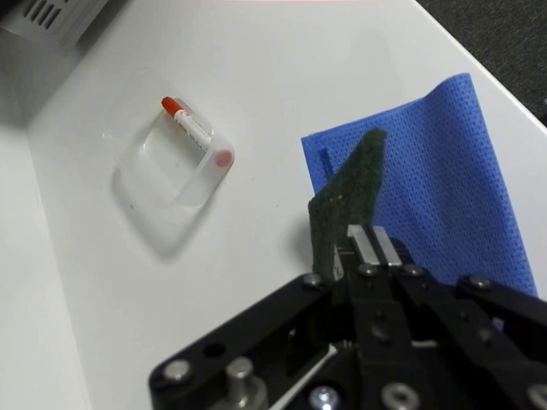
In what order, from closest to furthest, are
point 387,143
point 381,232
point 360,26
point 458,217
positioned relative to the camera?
point 381,232, point 458,217, point 387,143, point 360,26

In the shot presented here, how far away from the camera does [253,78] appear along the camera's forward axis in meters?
0.461

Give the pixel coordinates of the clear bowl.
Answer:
(176, 174)

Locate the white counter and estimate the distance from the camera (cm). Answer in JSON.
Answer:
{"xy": [69, 297], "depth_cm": 57.0}

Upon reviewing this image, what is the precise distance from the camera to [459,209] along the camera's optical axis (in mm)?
252

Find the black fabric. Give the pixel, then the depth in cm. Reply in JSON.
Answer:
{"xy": [352, 188], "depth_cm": 18.9}

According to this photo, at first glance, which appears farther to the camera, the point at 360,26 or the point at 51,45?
the point at 51,45

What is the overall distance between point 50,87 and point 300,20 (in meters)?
0.467

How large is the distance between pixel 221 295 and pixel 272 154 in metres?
0.155

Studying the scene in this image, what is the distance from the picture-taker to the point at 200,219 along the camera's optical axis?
467mm

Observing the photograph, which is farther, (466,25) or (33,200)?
(466,25)

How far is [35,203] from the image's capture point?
2.113ft

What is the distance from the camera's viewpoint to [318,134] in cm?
31.5

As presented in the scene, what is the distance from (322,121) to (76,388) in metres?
0.428

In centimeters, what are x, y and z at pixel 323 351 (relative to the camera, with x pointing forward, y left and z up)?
(12.4, -1.5, -4.4)

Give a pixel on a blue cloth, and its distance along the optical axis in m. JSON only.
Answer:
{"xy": [439, 183], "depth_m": 0.263}

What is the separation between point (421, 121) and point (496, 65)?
1.103 meters

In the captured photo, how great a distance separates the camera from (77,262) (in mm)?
575

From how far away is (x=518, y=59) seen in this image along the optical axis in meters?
1.134

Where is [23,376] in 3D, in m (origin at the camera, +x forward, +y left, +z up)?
(0.480, 0.278, -0.191)

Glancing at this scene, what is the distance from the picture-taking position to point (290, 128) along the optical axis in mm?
422
